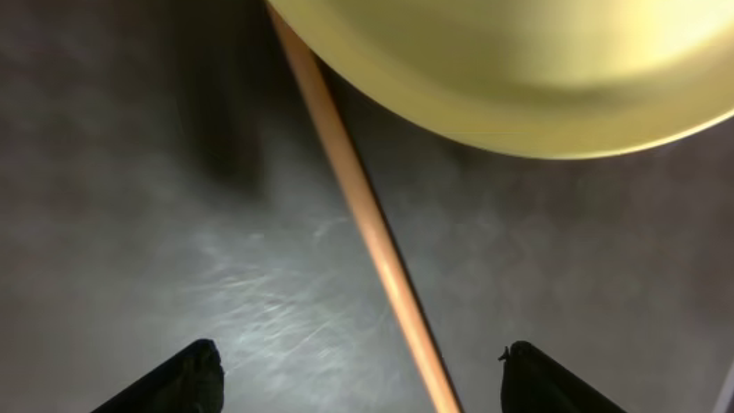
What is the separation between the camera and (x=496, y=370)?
0.157m

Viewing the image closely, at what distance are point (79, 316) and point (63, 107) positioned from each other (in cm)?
6.3

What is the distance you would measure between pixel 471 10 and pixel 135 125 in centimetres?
9.5

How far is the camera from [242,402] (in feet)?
0.493

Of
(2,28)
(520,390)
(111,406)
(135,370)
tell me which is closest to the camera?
(111,406)

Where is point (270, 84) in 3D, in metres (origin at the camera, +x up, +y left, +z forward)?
(0.033, 0.026, 0.121)

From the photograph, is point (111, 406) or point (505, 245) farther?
point (505, 245)

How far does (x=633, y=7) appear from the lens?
12.4 cm

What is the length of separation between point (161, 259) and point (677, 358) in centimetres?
18.0

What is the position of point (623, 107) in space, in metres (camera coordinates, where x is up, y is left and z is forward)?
(0.027, -0.070, 0.125)

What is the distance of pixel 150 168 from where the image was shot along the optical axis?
0.407 feet

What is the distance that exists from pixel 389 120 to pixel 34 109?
0.095 m

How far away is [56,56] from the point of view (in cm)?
11.3

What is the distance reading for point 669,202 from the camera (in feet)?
0.473

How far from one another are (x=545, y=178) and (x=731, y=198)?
0.064 metres

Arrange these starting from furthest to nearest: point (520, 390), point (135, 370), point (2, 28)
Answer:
point (135, 370)
point (2, 28)
point (520, 390)

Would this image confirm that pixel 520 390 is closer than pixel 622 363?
Yes

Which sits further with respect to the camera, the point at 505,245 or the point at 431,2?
the point at 505,245

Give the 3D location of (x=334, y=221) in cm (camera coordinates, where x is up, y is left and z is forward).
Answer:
(-0.5, 1.0, 13.5)

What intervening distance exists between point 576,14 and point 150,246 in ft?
0.448

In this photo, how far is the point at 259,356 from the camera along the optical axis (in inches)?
5.73

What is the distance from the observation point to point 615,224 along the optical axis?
0.145 m

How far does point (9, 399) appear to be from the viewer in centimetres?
14.1
